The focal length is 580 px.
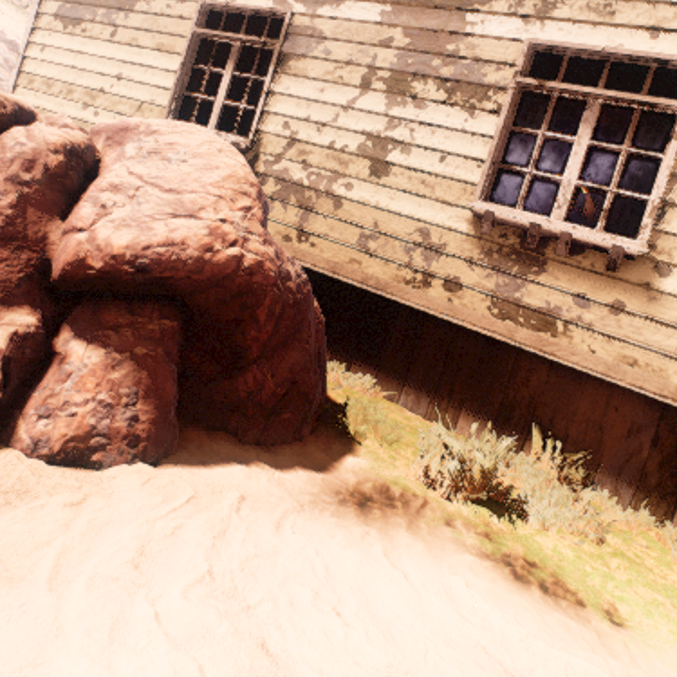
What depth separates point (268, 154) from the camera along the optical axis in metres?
5.91

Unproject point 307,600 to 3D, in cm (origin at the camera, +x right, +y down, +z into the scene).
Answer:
(-10, 99, 246)

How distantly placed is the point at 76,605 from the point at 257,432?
164 cm

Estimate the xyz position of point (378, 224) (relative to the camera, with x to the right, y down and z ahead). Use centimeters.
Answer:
(38, -107, 523)

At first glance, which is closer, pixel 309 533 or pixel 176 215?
pixel 309 533

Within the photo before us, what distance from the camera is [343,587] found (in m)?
2.62

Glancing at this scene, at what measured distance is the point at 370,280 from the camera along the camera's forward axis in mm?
5167

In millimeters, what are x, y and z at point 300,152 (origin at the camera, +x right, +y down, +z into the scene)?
(-368, -1901, 5689)

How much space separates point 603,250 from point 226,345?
111 inches

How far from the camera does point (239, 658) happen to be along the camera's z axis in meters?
2.11

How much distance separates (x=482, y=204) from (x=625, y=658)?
3206mm

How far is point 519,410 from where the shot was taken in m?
4.70

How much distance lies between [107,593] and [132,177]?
2.26m

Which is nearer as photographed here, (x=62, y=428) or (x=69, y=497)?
(x=69, y=497)

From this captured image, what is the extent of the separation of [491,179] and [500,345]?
141cm

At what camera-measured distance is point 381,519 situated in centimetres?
327

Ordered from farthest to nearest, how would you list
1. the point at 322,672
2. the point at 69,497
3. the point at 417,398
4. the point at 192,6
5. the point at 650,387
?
the point at 192,6
the point at 417,398
the point at 650,387
the point at 69,497
the point at 322,672

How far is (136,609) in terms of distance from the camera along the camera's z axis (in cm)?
221

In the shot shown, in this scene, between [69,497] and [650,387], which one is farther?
[650,387]

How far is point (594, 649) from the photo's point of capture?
105 inches

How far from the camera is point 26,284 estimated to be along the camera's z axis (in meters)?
3.19

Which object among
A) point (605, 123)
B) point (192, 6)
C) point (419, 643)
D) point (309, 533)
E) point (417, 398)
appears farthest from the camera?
point (605, 123)

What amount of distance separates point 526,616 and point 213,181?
2920 millimetres
